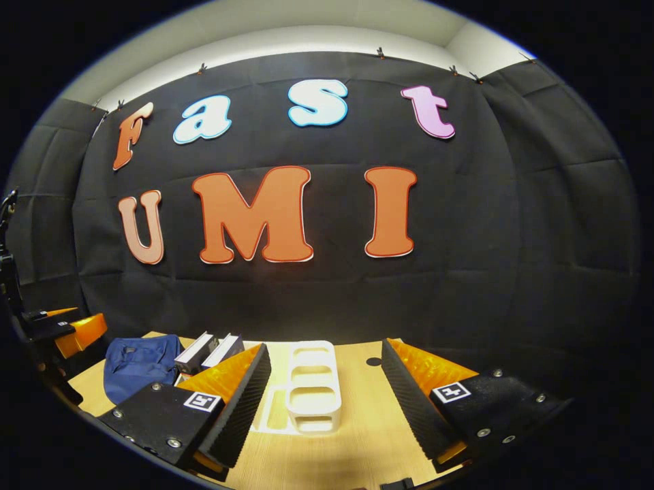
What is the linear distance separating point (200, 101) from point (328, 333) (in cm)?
103.0

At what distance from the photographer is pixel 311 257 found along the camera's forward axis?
62.8 centimetres

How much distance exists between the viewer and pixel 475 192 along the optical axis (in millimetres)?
610

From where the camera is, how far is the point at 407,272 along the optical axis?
0.664 meters

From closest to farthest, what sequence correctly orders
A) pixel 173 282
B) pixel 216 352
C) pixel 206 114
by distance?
pixel 216 352 < pixel 206 114 < pixel 173 282

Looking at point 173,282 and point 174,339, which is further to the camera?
point 173,282

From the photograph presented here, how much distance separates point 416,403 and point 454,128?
85.1 cm

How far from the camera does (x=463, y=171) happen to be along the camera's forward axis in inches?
23.56

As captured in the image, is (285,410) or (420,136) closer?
(285,410)

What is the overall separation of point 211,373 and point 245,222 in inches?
21.46

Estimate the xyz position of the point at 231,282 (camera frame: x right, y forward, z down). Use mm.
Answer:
(-303, 638, 135)

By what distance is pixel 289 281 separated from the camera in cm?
64.5

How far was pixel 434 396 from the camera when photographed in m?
0.064

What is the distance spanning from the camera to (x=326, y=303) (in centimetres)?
67.2

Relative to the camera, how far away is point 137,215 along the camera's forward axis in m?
0.561

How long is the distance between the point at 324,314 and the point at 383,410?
39.8 centimetres

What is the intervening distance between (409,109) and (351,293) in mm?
716

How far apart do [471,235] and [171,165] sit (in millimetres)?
1037

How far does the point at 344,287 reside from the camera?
662 millimetres

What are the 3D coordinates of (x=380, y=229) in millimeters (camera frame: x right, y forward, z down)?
(156, 624, -51)

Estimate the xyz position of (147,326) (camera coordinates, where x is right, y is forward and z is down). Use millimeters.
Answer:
(-766, 636, 393)

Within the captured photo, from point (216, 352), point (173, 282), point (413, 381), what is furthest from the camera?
point (173, 282)

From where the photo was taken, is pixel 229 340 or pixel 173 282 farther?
pixel 173 282
